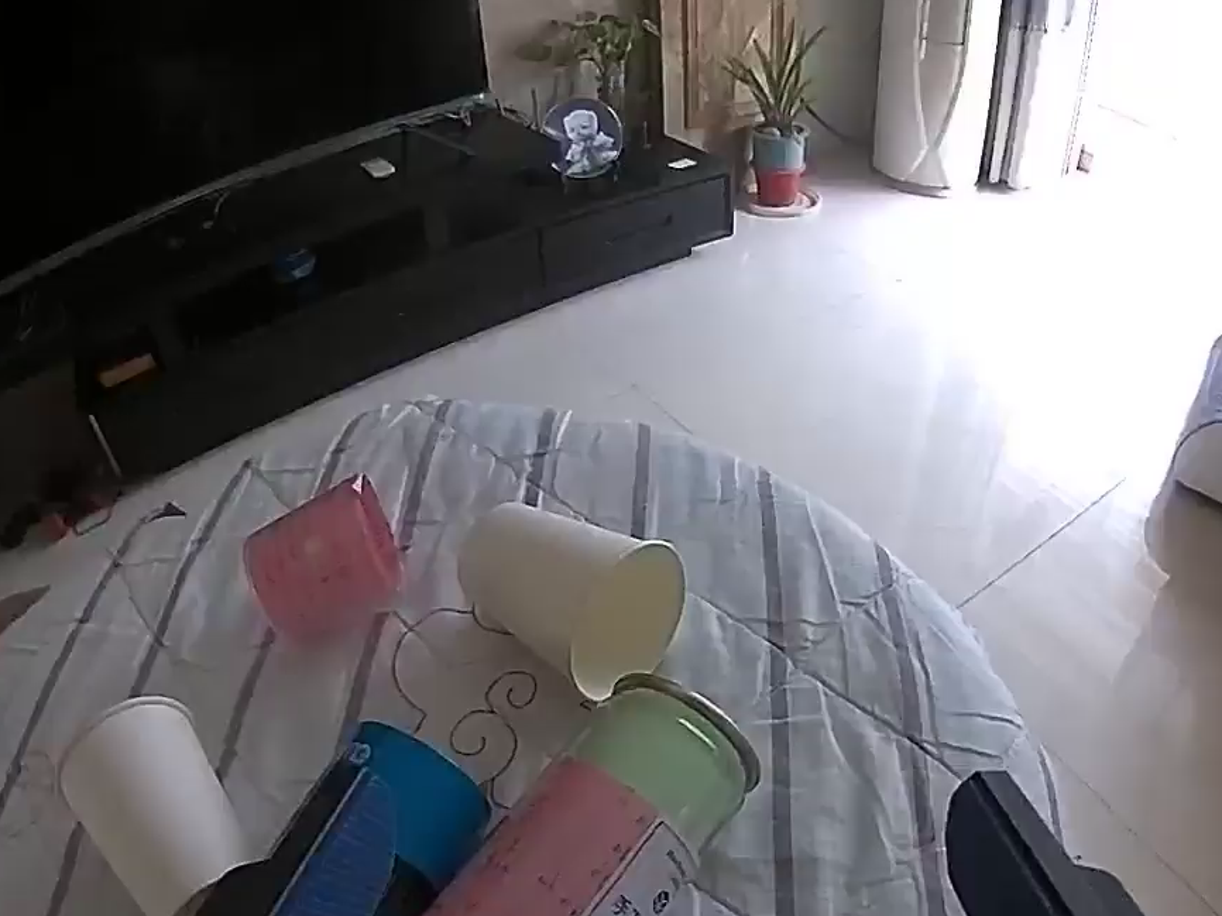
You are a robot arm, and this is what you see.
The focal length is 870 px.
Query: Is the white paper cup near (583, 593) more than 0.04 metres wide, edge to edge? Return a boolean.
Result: True
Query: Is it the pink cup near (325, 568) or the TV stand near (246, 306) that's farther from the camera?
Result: The TV stand
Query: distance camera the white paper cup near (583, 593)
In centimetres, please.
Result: 34.0 centimetres
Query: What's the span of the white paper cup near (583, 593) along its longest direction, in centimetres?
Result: 10.1 centimetres
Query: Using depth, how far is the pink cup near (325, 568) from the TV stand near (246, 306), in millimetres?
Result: 1433 millimetres
